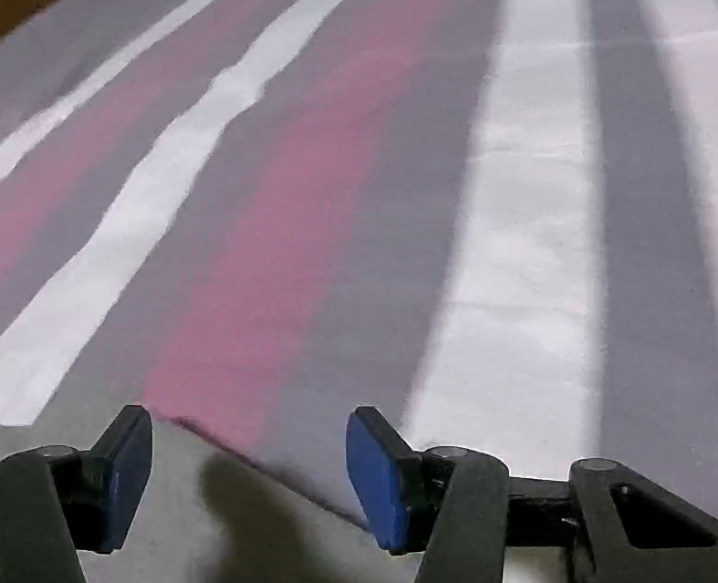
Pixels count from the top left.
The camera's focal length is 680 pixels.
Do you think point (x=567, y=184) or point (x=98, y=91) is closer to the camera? That would be point (x=567, y=184).
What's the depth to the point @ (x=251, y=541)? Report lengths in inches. It's roughly 6.4 inches from the lens.
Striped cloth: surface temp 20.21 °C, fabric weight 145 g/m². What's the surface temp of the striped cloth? The striped cloth's surface temperature is 20.21 °C.
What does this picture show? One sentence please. A striped grey, white and pink cloth lies on a pale surface, with two black gripper fingers with blue pads in the foreground.
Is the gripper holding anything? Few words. No, nothing between the fingers
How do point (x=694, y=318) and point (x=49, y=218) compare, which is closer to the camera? point (x=694, y=318)
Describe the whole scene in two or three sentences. A cloth with grey, white and pink stripes fills most of the view, spread over a plain pale surface. Two dark gripper fingers with blue inner pads reach in from the bottom, open near the cloth's edge. A shadow falls on the surface between them.
